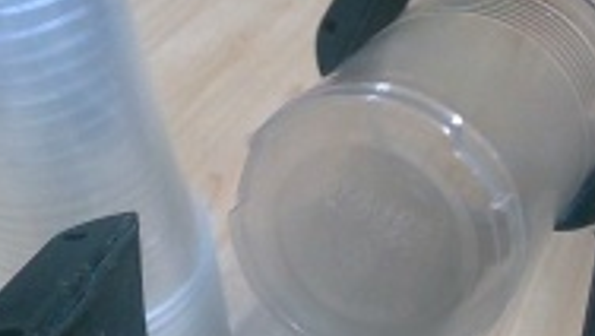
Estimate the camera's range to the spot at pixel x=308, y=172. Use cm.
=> 11.1
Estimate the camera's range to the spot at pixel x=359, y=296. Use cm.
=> 11.3
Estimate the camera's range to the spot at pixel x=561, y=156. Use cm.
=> 12.7
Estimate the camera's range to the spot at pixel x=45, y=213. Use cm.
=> 16.4
